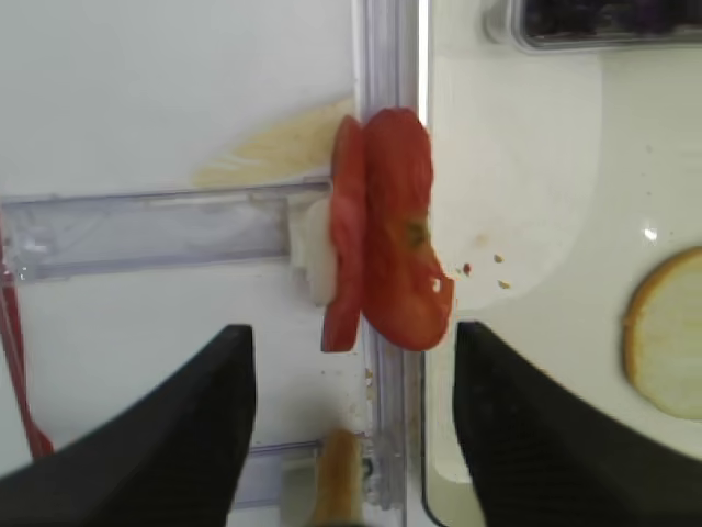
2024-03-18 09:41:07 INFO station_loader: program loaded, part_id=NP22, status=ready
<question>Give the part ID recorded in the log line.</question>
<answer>The part ID is NP22.</answer>
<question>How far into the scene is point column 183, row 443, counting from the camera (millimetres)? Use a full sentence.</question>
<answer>From the lens, point column 183, row 443 is about 75 millimetres away.</answer>
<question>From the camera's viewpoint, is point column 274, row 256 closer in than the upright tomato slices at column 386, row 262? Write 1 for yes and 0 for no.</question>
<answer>0</answer>
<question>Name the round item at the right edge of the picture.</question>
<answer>It is a pale, round slice of food with a light brown rim.</answer>
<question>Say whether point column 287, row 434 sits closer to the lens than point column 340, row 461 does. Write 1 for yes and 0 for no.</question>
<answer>0</answer>
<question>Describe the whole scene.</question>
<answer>A gripper with two dark fingers is over white trays or containers with clear plastic edges. Red, tomato-like slices stand on a divider in the middle, with pale food pieces and a few crumbs around them.</answer>
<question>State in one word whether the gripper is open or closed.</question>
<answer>Open</answer>
